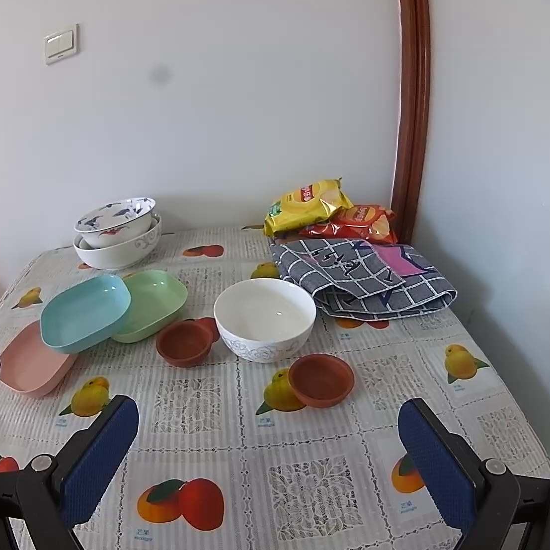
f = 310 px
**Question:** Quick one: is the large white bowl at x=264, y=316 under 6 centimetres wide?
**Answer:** no

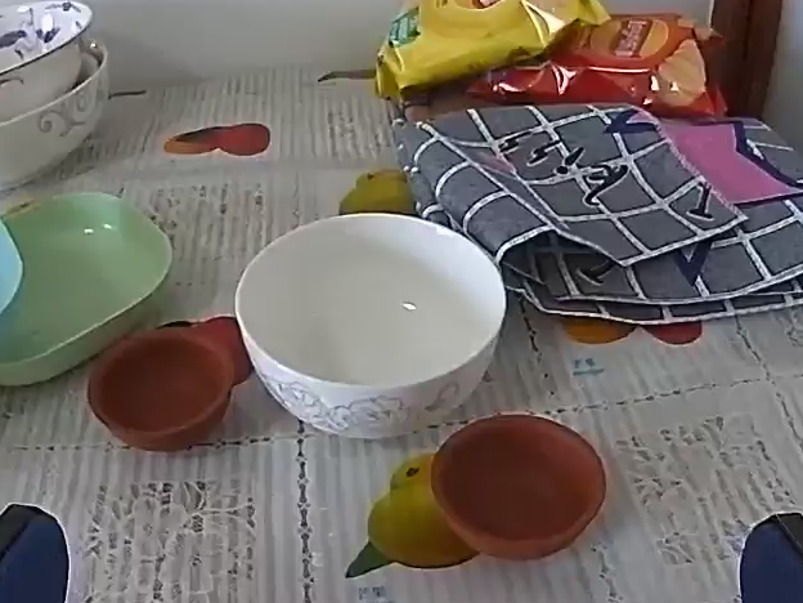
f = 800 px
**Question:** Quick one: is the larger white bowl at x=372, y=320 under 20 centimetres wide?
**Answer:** yes

